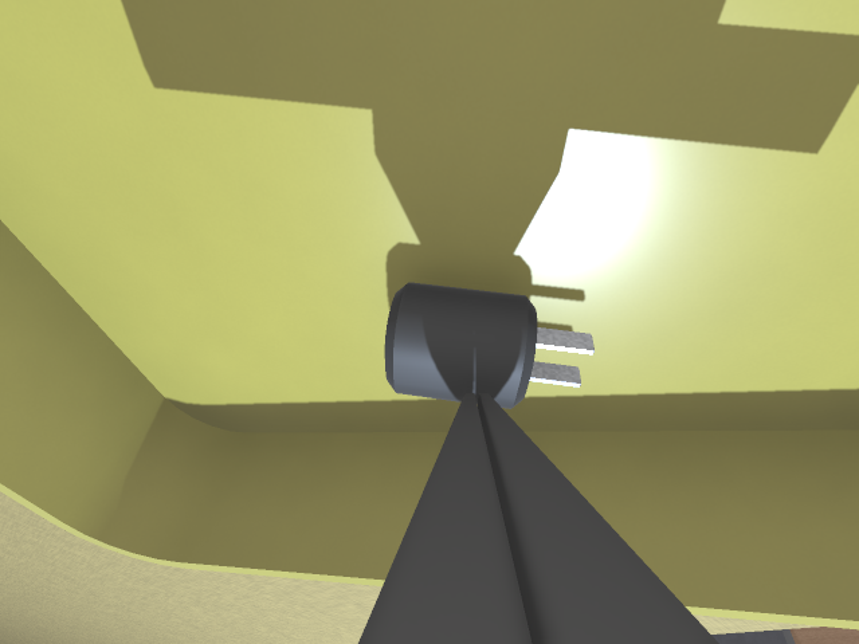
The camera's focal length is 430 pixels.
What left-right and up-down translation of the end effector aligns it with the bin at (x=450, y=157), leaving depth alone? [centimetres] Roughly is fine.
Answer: Left: 1 cm, then up: 6 cm.
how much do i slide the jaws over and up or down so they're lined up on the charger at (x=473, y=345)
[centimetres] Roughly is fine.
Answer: Left: 0 cm, then up: 2 cm.
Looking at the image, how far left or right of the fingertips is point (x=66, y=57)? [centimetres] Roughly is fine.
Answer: Left: 9 cm.
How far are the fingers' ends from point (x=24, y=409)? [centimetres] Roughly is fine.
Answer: 14 cm.
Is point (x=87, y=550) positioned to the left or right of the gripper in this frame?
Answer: Left.
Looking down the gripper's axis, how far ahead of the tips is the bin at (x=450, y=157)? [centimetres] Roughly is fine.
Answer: 1 cm.
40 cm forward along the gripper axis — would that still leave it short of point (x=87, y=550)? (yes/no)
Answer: No.
